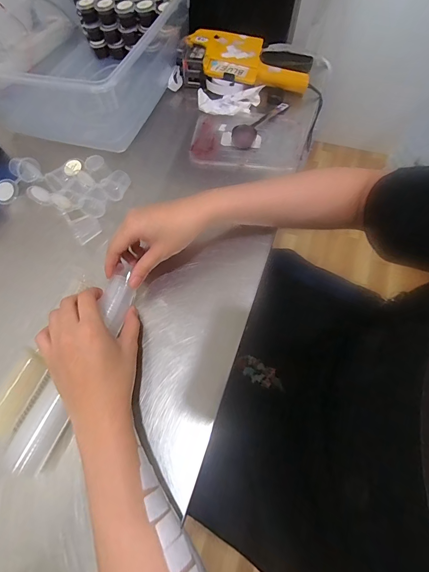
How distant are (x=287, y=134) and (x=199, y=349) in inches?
14.40

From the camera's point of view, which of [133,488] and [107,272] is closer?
[133,488]

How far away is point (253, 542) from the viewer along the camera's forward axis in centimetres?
45.3

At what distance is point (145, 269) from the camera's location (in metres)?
0.349

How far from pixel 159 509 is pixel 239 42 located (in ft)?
2.173

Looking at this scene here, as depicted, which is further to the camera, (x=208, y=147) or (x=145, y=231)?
(x=208, y=147)

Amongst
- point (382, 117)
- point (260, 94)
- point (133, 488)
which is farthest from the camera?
point (382, 117)

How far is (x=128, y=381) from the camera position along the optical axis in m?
0.297

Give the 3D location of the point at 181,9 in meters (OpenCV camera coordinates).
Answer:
(-0.057, -0.497, 0.483)

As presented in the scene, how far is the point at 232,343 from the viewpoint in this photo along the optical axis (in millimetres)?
370

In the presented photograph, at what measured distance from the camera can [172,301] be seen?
383 millimetres

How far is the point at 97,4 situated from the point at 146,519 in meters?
0.737

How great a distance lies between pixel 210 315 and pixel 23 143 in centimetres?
46.0

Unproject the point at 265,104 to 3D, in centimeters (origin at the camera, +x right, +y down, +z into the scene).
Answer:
(8.9, -31.8, 50.8)

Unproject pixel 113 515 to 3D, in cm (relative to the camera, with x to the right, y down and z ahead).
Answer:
(-8.0, 17.5, 25.8)

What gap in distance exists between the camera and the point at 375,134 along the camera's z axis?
1.258 metres

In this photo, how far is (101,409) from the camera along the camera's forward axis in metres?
0.270

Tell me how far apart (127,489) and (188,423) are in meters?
0.093

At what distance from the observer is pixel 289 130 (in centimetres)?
48.4

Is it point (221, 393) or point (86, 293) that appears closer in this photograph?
point (86, 293)

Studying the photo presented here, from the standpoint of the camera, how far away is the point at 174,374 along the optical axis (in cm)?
35.9

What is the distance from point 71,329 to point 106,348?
0.036 m

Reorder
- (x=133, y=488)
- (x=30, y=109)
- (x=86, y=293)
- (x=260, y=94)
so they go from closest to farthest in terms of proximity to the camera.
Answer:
(x=133, y=488), (x=86, y=293), (x=30, y=109), (x=260, y=94)
